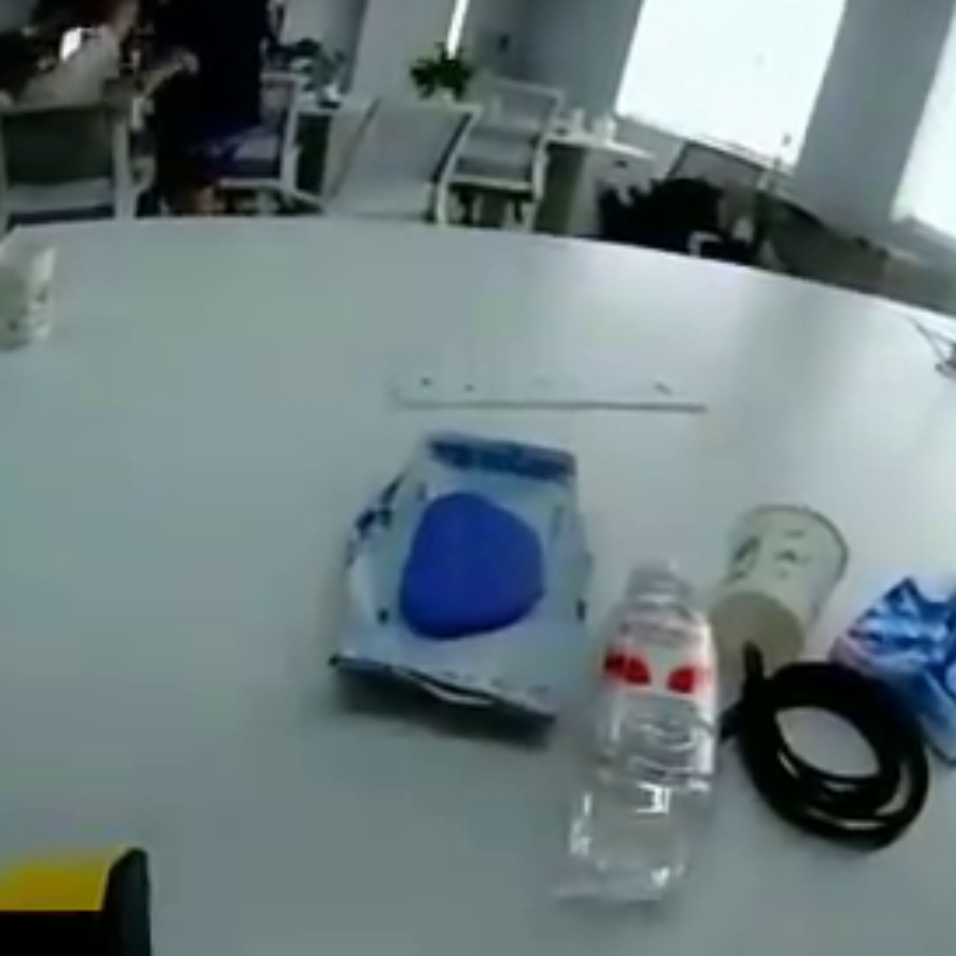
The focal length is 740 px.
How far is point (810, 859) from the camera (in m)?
0.293
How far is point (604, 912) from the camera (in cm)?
25.8
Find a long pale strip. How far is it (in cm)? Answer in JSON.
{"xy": [551, 404], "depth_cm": 61.0}
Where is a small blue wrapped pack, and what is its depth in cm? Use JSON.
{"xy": [929, 660], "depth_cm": 37.7}
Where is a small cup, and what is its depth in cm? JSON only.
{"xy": [22, 295], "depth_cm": 48.9}
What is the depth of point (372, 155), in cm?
197.6
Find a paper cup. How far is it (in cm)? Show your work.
Location: (779, 586)
Endpoints: (721, 578), (812, 624)
Size in the image = √((812 - 721)² + (624 - 578)²) = 102 px
Actual size ≈ 5.4 cm
Distance from the camera = focal length × actual size / size in the image = 740 × 5.4 / 102 = 39.2 cm
